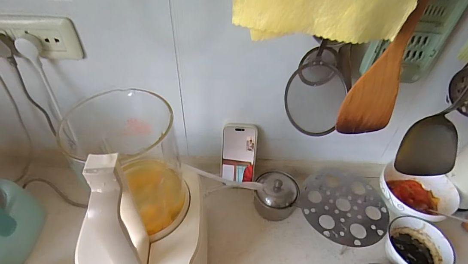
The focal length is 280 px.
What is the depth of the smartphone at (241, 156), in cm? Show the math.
Edge pixels: (241, 123), (238, 181)
Real size across the line of sight: about 12.7 cm
Apparent size = sqrt((241 - 238)^2 + (181 - 123)^2) = 58 px
Distance from the camera = focal length * real size / apparent size = 280 * 12.7 / 58 = 61.3 cm
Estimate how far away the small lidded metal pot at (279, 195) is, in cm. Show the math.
Edge pixels: (276, 170), (276, 221)
Real size across the line of sight: about 10.6 cm
Apparent size = 221 - 170 = 51 px
Distance from the camera = focal length * real size / apparent size = 280 * 10.6 / 51 = 58.2 cm
